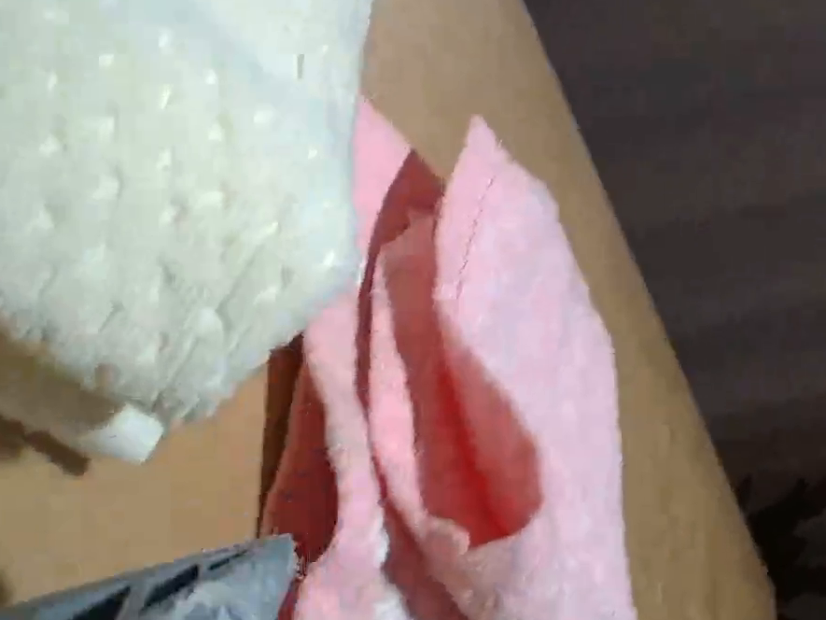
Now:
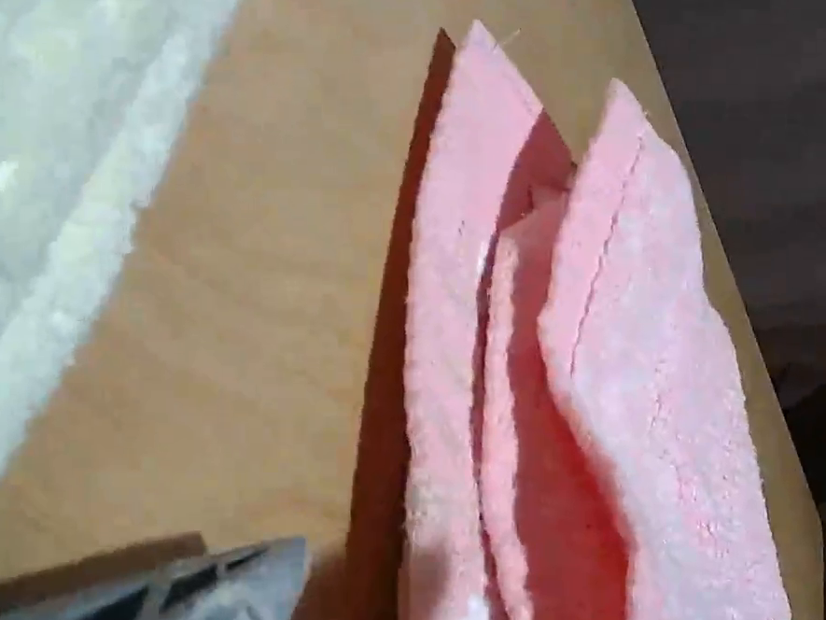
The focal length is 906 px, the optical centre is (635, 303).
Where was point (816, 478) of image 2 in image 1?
[776, 565]
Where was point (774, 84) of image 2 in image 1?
[722, 206]
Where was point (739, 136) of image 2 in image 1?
[695, 254]
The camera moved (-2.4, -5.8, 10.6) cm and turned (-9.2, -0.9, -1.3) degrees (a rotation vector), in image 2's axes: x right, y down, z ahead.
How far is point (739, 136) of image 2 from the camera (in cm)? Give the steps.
Same point in image 1: (695, 254)
Lens distortion: small
With the camera's turn undone = (695, 254) rotated by (9.2, 0.9, 1.3) degrees = (714, 107)
Shift in y = 107 - 136 = -29 px
Pixels from centre = 107 - 303 = -196 px
Depth = (focal length * move down - pixels from centre * move ahead) / shift = (906 * (-5.8) - (-196) * 10.6) / (-29) = (-5254.8 - (-2077.6)) / (-29) = -3177.2 / (-29) = 109.6 cm
